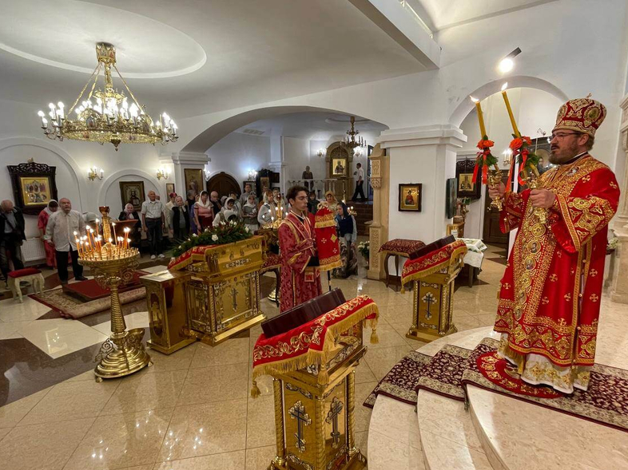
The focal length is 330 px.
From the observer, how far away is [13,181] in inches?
349

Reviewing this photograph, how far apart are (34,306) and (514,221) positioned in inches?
307

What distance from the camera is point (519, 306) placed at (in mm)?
2368

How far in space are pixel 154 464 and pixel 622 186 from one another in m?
6.59

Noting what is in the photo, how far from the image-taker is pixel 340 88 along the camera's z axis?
7455 millimetres

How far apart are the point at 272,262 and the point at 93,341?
284cm

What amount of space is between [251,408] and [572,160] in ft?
11.2

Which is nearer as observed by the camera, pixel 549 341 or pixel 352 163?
pixel 549 341

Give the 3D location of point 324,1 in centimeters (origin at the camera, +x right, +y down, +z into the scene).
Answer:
(14, -301, 428)

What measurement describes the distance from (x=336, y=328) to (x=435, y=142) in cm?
557

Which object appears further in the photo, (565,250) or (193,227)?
(193,227)

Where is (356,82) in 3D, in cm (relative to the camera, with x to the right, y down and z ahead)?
(93, -330, 716)

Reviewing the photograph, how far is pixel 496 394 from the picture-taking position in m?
2.42

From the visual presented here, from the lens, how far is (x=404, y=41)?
501 cm

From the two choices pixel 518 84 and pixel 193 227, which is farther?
pixel 193 227

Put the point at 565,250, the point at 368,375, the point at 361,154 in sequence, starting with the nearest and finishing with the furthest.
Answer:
the point at 565,250
the point at 368,375
the point at 361,154

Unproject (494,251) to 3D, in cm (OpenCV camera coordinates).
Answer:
(584, 55, 1047)

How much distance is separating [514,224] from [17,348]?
6233 mm

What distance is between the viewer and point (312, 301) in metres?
2.21

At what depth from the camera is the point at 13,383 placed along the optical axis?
3.70 m

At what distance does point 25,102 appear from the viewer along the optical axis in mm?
8983

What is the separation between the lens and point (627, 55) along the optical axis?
15.0 ft

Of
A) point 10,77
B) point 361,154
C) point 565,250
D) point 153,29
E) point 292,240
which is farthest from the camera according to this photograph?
point 361,154
